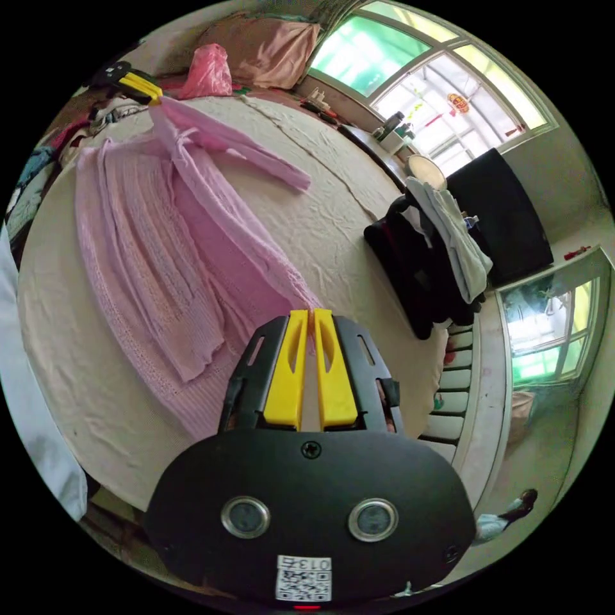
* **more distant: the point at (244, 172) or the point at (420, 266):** the point at (420, 266)
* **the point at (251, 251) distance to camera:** 18.0 cm
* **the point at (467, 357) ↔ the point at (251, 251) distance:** 98.0 cm
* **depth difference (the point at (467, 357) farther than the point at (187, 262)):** 47.2 cm
